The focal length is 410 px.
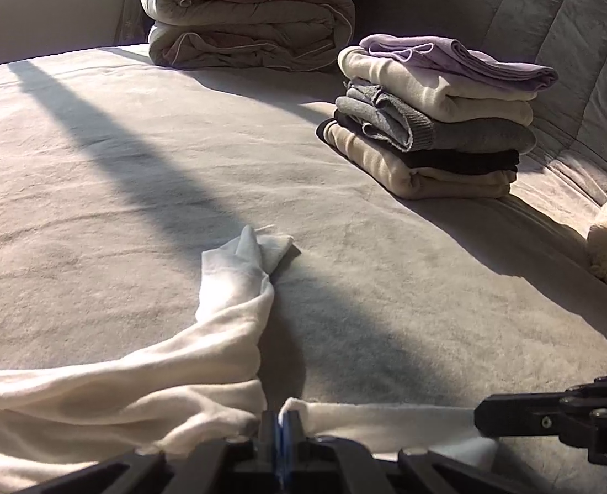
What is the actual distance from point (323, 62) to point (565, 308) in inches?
33.89

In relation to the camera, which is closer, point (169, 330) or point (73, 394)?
point (73, 394)

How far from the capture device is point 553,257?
383mm

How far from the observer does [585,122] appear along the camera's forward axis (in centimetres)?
59.8

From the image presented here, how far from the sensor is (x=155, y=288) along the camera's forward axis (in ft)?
0.758

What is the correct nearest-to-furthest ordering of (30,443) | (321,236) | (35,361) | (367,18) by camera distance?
(30,443)
(35,361)
(321,236)
(367,18)

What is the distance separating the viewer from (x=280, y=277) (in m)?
0.262

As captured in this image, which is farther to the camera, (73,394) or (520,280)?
(520,280)

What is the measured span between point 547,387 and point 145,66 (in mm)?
963

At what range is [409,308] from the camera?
0.259m

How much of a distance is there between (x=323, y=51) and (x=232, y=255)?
2.907 feet

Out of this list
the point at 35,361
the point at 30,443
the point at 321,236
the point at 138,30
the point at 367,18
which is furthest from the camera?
the point at 138,30

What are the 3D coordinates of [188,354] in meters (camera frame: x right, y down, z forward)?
(-0.047, 0.043, 0.159)

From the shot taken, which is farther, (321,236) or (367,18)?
(367,18)

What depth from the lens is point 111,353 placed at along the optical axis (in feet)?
0.600

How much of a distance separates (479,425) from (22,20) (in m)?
2.552

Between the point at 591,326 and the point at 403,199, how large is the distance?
22.5 cm

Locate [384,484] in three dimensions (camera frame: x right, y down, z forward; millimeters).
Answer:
(18, 48, 74)

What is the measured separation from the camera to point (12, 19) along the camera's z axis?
1.582m

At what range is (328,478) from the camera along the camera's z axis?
0.299 feet

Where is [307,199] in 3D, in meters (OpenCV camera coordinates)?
(0.004, -0.042, 0.362)

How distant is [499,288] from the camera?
0.308 m

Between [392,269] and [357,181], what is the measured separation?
0.511 ft
